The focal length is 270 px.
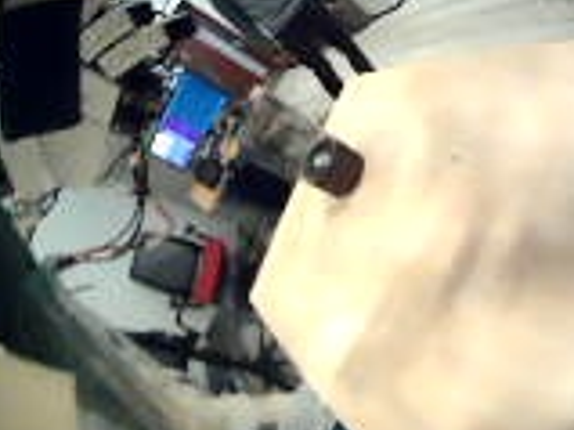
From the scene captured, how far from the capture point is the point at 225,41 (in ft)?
11.72

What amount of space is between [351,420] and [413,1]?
9.443 feet

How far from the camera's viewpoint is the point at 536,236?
0.24m

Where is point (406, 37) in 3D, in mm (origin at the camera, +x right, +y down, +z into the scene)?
(875, -1422, 1736)

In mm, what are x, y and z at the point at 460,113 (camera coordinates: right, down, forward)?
(297, -179, 387)

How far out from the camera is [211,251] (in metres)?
2.11

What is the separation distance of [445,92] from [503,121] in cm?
15.5

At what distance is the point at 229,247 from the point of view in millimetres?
2713

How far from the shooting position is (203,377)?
1.54m

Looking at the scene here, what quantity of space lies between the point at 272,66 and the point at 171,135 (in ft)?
7.83

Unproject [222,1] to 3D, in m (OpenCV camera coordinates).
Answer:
(-0.426, -1.126, 1.239)

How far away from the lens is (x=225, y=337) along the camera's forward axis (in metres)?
1.49

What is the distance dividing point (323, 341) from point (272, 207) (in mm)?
2026

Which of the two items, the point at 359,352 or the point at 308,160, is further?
the point at 308,160

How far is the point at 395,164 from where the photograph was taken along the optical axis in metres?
0.49

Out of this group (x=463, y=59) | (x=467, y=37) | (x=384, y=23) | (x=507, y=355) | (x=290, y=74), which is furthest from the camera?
(x=290, y=74)

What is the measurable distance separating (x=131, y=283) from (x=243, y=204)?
121.1 cm

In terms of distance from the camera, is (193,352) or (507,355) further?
(193,352)

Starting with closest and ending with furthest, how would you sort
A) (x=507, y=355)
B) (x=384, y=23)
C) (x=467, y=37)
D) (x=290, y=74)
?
1. (x=507, y=355)
2. (x=467, y=37)
3. (x=384, y=23)
4. (x=290, y=74)

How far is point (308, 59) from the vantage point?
4.740 ft

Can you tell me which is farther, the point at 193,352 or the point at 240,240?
the point at 240,240

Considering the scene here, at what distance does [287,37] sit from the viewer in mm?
1346

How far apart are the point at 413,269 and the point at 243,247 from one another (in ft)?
7.72
